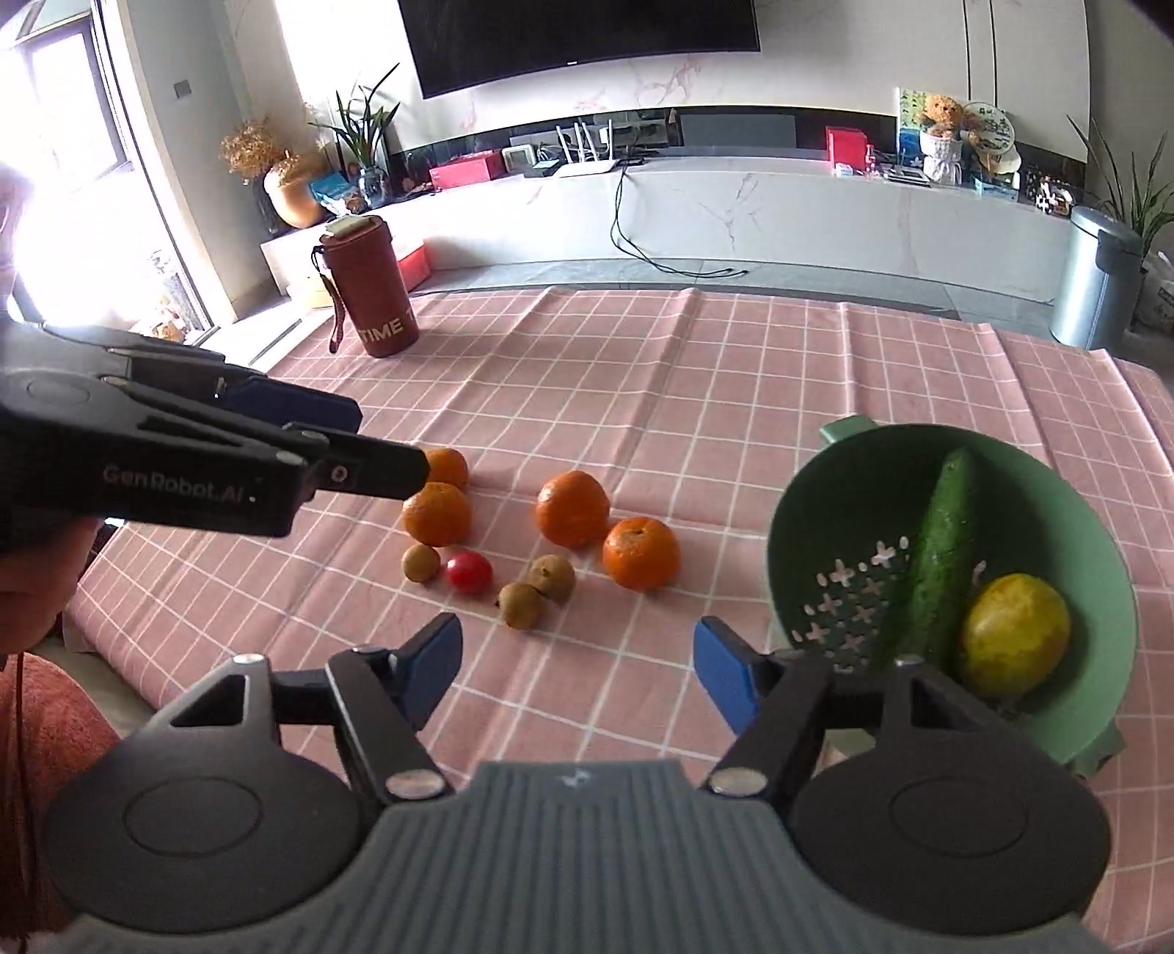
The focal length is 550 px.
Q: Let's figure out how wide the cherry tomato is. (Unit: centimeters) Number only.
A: 2.9
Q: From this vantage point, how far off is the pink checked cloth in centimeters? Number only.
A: 44.8
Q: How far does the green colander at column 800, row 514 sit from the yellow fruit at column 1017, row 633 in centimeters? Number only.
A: 12.7
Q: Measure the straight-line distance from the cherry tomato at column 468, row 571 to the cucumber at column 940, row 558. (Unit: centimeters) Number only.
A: 26.3
